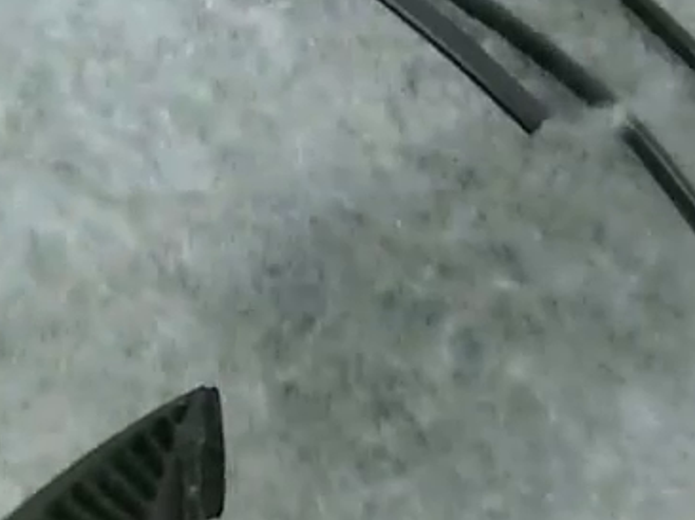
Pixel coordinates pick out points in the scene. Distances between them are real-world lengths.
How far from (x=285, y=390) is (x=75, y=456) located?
0.042m

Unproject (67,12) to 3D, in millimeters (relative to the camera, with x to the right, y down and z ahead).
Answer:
(-52, -46, 156)

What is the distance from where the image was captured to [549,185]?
177 mm

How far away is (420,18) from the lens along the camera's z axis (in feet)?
0.558

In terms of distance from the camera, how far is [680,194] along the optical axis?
0.178m

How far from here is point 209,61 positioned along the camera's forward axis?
162 millimetres

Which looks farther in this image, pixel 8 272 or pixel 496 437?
pixel 496 437

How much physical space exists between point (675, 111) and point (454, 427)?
0.262ft

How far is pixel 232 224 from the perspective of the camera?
163 mm

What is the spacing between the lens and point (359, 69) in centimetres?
16.8

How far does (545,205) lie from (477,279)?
0.82 inches

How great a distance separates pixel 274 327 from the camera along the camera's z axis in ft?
0.542

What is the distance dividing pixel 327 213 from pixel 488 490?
65 millimetres

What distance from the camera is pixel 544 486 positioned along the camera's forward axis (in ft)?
0.583

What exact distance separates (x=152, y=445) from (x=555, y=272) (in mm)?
96

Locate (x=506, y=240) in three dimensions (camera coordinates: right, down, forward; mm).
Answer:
(32, -4, 175)

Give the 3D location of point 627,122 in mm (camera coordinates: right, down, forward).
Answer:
(57, -28, 180)

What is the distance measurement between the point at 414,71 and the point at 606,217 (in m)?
0.050

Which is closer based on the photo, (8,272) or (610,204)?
(8,272)

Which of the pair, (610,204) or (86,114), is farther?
(610,204)

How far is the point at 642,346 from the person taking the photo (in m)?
0.182
